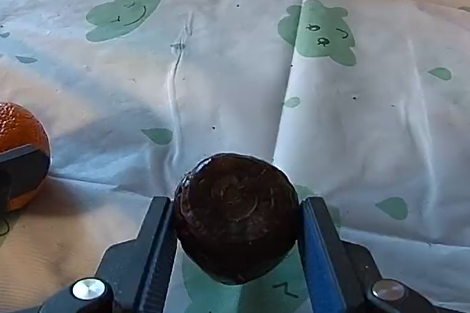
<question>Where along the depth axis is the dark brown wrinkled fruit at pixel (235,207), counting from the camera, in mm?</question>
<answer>It's roughly 112 mm from the lens.</answer>
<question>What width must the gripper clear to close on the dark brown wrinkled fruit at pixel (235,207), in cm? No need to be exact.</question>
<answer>My estimate is 3 cm.</answer>
